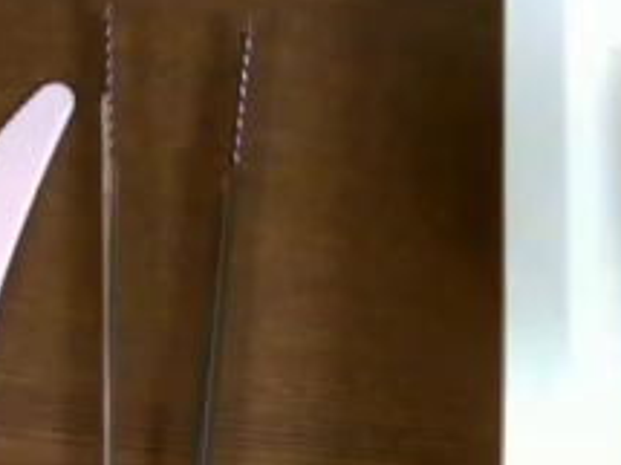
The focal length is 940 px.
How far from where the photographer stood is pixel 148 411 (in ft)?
0.84

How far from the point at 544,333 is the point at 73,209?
0.13 m

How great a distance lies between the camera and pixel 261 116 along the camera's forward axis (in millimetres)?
287

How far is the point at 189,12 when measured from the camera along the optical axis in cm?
29.3

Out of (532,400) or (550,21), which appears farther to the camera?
(550,21)

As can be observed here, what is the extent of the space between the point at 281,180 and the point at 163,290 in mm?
49

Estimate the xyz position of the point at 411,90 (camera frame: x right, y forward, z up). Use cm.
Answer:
(3.0, 29.9, 4.2)

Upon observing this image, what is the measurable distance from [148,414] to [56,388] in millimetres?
27

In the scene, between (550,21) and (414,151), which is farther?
(414,151)

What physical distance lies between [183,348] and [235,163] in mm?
58

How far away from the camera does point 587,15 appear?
304mm

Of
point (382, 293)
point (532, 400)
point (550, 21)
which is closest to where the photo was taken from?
point (532, 400)

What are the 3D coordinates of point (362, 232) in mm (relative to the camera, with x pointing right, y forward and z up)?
(15, 282, -1)

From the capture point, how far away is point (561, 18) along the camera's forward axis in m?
0.26

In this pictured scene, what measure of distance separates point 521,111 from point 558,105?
0.034ft

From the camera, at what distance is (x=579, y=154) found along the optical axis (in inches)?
11.91

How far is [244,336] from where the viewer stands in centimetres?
26.7

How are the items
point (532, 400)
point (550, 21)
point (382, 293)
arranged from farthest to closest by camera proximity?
point (382, 293), point (550, 21), point (532, 400)

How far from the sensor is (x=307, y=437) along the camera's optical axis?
0.857ft

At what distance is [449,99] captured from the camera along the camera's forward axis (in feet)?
0.99

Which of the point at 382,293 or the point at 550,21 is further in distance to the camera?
the point at 382,293

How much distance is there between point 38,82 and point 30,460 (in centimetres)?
11.1

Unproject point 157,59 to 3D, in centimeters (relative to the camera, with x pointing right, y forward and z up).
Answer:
(-4.7, 28.7, 5.1)
